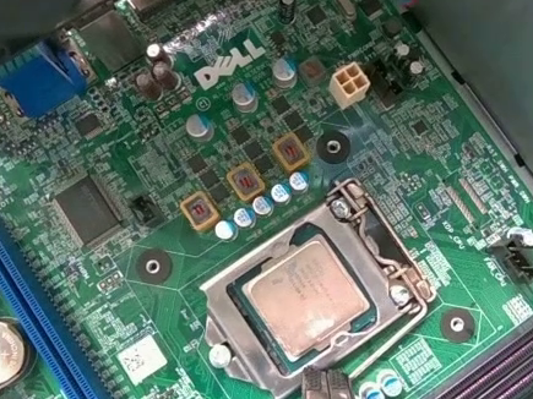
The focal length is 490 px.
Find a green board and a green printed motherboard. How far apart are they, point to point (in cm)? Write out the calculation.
Green board: pixel (445, 186), depth ≈ 17.3 cm
Green printed motherboard: pixel (118, 191), depth ≈ 16.9 cm
Gap in the image plane ≈ 11.5 cm
Depth gap = 17.3 - 16.9 = 0.4 cm
Total distance = √(gap in the image plane² + depth gap²) = √(11.5² + 0.4²) = 11.5 cm
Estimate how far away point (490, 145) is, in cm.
17.6
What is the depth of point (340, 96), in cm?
16.9
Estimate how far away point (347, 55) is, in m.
0.178
